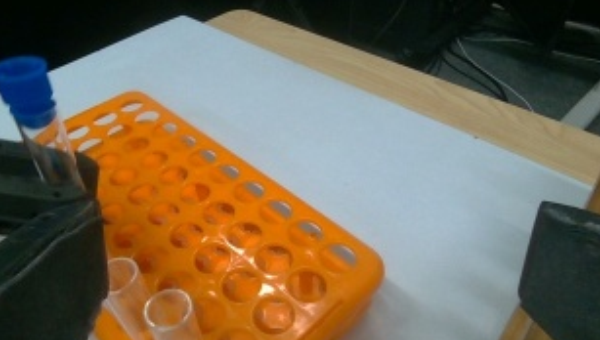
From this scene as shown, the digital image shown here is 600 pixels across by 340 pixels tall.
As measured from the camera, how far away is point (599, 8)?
1.775 m

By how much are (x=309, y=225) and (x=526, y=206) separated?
165mm

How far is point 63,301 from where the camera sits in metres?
0.067

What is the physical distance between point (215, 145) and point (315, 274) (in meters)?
0.117

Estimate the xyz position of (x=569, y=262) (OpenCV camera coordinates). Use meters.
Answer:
(0.047, 0.016, 0.077)

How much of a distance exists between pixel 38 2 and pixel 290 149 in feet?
2.736

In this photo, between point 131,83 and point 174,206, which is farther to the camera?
point 131,83

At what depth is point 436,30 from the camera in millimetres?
1679

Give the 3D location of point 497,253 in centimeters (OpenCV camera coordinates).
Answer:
(12.3, 5.2, 27.1)

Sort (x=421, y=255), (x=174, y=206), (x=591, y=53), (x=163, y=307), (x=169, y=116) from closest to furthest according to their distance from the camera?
(x=163, y=307) → (x=174, y=206) → (x=421, y=255) → (x=169, y=116) → (x=591, y=53)

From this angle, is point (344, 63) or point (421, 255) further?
point (344, 63)

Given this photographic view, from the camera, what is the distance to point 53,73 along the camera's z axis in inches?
17.59

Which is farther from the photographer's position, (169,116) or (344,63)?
(344,63)

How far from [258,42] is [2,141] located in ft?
1.325

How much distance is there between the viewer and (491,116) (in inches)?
16.28

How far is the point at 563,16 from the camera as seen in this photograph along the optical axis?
55.31 inches

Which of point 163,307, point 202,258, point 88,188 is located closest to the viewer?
point 163,307

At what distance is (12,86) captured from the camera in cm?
12.3

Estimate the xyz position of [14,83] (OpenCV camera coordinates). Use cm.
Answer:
(-8.6, -2.6, 12.3)

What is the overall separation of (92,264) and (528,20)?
184.3cm

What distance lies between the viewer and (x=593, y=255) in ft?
0.239

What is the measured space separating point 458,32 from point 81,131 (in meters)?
1.779

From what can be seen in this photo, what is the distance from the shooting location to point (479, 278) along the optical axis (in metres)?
0.257
